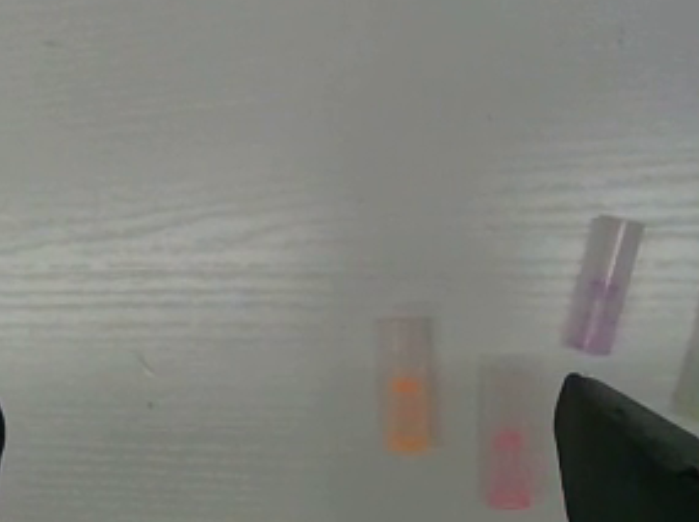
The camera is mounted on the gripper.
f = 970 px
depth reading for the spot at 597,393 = 13.8 cm
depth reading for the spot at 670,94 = 27.7 cm
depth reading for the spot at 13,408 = 29.9 cm
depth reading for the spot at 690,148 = 27.6 cm
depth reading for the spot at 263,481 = 28.9 cm
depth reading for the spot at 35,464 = 29.7 cm
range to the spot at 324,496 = 28.6 cm
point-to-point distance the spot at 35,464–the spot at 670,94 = 21.9 cm
